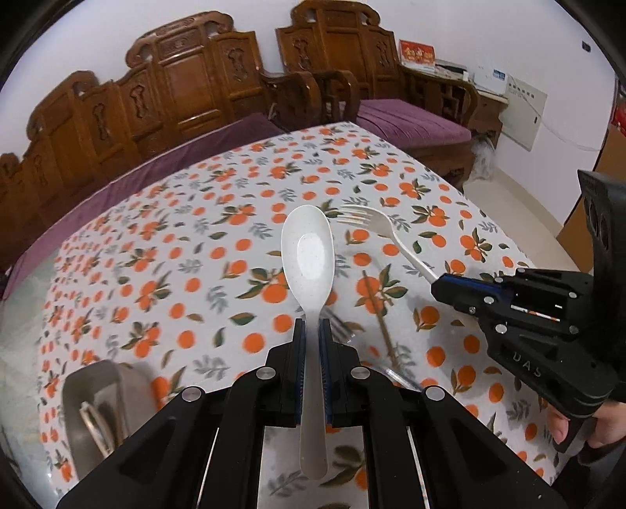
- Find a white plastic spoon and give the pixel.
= (307, 250)
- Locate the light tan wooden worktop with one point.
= no light tan wooden worktop in this image
